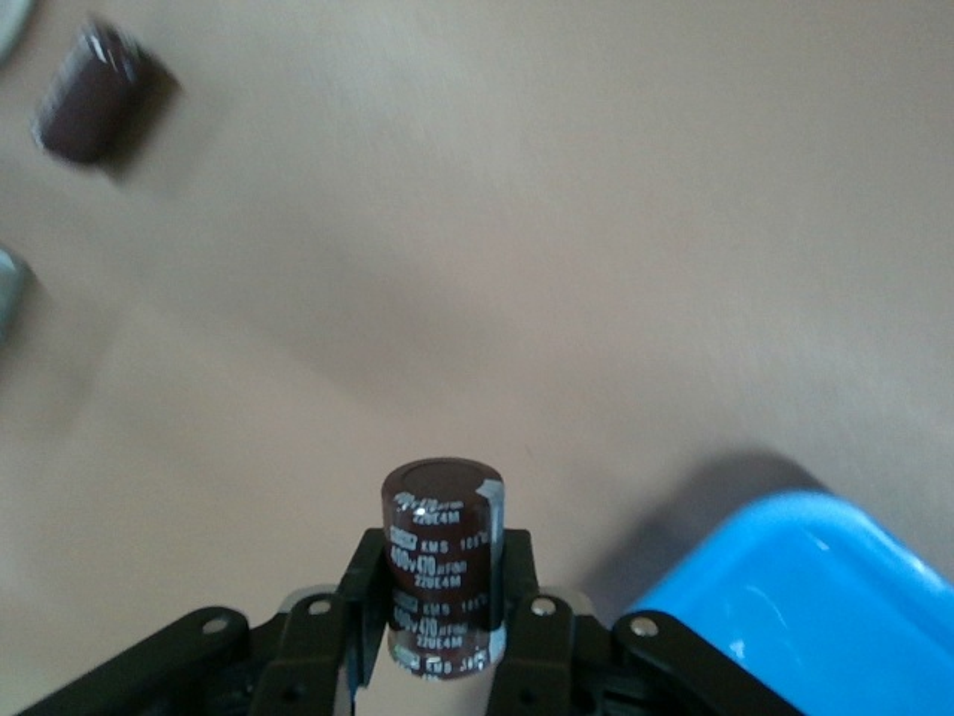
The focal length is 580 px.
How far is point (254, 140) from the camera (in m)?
0.272
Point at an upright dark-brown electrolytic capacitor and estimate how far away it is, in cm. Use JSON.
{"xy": [441, 522], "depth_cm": 12.7}
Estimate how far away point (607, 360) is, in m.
0.261
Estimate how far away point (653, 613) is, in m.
0.113
